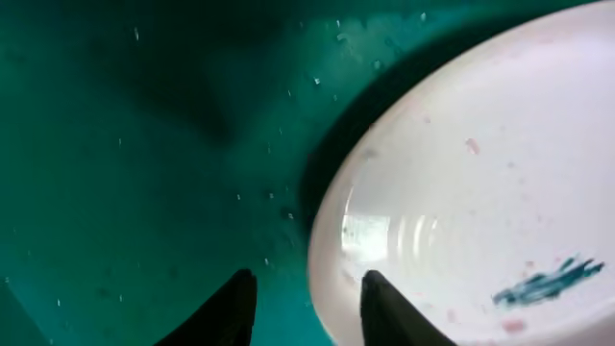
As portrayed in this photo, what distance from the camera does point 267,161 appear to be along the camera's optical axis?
0.127 meters

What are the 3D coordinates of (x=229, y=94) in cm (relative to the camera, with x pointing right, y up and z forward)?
(-2.9, 2.9, 11.3)

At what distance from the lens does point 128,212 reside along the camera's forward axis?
13.3 centimetres

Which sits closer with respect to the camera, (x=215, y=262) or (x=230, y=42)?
(x=230, y=42)

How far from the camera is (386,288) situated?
0.079 m

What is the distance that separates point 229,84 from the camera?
111 millimetres

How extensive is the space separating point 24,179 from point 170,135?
0.063 m

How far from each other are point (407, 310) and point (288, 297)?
0.107 meters

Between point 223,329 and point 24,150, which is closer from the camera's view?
point 223,329

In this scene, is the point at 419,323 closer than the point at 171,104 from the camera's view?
Yes

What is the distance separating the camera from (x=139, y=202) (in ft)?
0.430

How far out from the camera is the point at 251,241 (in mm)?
145

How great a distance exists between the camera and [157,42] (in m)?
0.103

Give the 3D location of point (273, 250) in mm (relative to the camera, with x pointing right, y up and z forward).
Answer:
(-17, -36, 148)

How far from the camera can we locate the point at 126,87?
109mm

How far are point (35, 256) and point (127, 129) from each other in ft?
0.270

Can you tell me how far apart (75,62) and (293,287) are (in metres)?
0.132
